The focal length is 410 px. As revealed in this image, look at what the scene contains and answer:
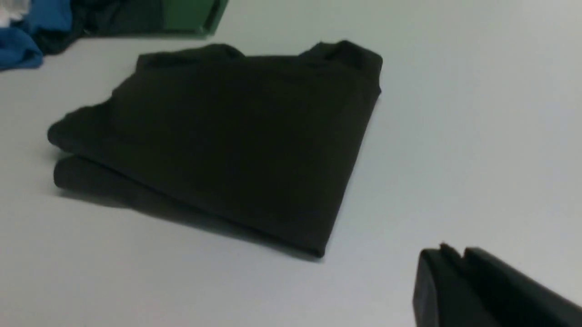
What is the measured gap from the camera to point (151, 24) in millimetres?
641

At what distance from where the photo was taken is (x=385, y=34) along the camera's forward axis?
1.846 feet

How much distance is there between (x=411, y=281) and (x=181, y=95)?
1.055ft

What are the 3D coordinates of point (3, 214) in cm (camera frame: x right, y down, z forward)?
(-33.6, 5.0, 47.0)

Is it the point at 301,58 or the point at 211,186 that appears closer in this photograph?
the point at 211,186

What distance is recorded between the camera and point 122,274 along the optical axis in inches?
16.07

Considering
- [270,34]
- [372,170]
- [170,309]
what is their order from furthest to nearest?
1. [270,34]
2. [372,170]
3. [170,309]

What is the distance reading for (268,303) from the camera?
37.2 cm

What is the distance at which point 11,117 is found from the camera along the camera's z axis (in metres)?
0.567

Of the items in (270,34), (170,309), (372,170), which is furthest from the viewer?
(270,34)

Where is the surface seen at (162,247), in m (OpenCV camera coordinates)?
(-0.139, 0.078, 0.419)

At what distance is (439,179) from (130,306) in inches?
12.79

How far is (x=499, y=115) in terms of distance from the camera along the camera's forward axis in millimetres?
459

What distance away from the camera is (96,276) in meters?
0.410

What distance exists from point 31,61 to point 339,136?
1.644 feet

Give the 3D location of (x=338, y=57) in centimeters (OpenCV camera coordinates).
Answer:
(4.6, -13.6, 49.3)

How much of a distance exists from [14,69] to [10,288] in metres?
0.377

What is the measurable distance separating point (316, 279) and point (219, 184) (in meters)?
0.136

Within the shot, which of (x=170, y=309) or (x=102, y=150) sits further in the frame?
(x=102, y=150)

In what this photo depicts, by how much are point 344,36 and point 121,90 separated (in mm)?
301

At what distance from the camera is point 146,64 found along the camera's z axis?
55.1 cm

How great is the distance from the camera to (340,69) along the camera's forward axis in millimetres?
476
